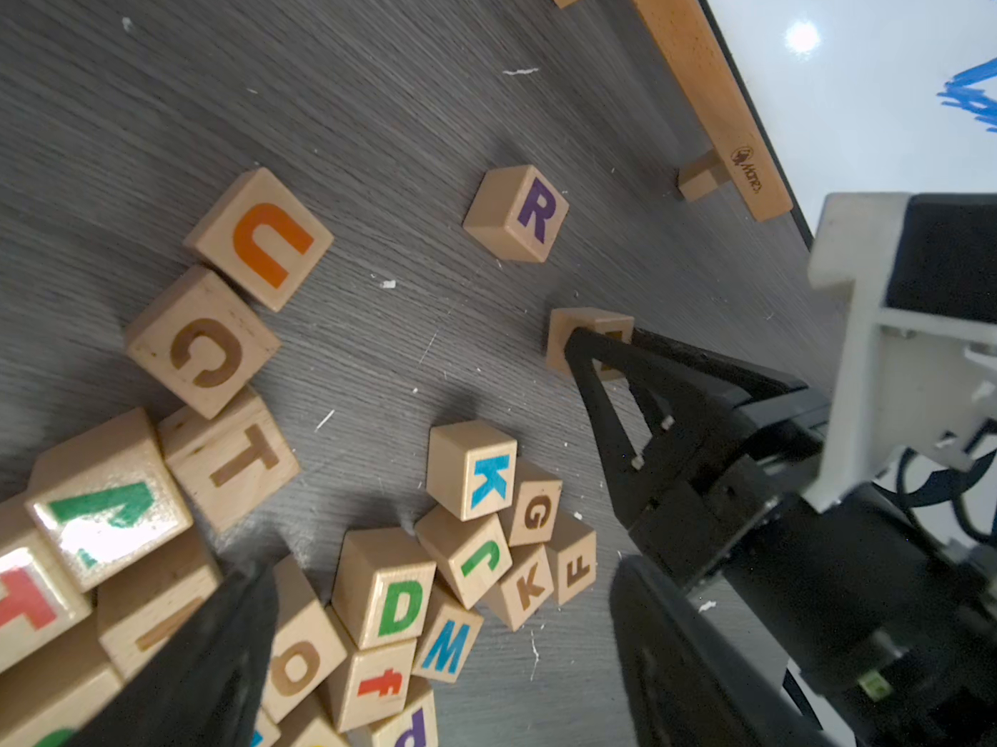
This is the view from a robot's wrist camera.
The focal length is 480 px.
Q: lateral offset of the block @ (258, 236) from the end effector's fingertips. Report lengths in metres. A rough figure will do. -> left 0.05 m
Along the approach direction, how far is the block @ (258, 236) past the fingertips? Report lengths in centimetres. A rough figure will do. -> 7 cm
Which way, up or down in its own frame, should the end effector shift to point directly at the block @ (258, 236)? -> up
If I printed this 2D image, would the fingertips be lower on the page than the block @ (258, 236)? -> yes
